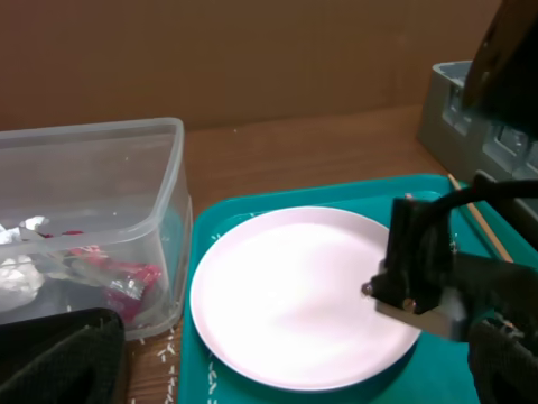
In the gripper's frame, the tray near [427, 377] sits relative to its pointing line, up or down, at 13.9 cm down.
Seen from the wrist camera, the plate near [290, 327] is offset from the fingertips by 0.5 cm to the left.
